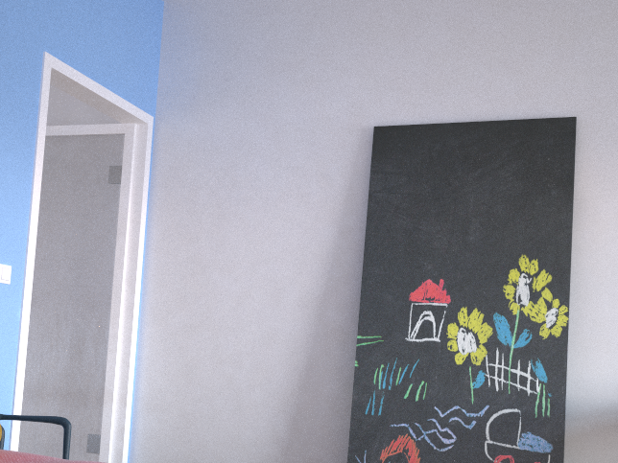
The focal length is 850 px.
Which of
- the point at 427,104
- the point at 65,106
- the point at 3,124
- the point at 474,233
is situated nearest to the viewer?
the point at 3,124

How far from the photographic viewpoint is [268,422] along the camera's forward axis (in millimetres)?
4345

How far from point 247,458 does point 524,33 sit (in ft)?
8.30

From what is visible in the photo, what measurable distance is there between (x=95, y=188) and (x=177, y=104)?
26.0 inches

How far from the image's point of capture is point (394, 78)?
4447 mm

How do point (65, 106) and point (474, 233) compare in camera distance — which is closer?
point (474, 233)

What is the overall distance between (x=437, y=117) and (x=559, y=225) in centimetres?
82

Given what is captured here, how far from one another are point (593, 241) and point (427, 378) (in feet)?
3.22

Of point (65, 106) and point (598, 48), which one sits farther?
point (65, 106)

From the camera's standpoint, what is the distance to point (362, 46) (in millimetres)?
4533

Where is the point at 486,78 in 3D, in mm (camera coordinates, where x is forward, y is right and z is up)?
(4301, 859, 745)

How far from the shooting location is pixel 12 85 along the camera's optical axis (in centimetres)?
365

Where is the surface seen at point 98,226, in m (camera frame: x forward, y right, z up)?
(4.72, -1.19, 0.03)

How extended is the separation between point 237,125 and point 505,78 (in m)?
1.41

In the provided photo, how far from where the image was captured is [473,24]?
172 inches

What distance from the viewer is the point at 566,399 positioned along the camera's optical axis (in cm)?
393

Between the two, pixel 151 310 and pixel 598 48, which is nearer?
pixel 598 48

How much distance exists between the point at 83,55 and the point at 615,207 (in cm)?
261

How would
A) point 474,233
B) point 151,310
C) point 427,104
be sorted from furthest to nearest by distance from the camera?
point 151,310 > point 427,104 > point 474,233

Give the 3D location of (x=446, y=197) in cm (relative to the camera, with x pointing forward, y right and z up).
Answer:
(419, 66, 16)

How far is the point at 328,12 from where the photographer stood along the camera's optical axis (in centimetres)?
463

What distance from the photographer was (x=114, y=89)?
14.6 ft

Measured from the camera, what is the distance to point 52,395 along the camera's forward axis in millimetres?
4618
